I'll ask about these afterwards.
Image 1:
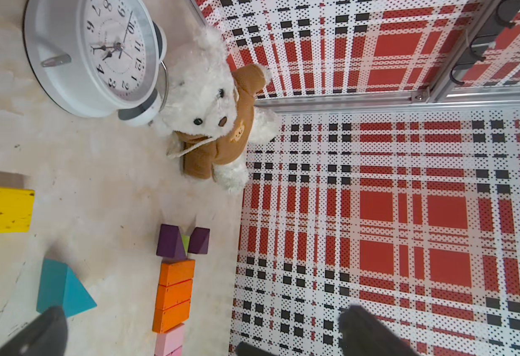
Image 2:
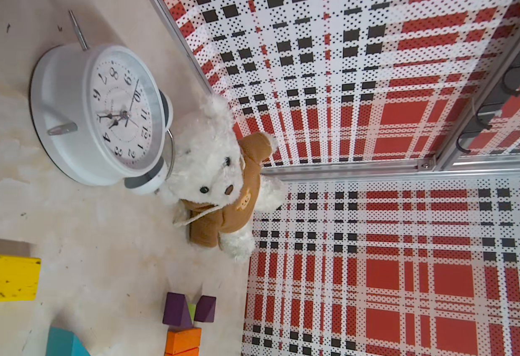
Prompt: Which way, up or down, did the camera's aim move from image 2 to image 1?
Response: Down

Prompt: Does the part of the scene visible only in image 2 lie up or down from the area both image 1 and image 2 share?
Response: Up

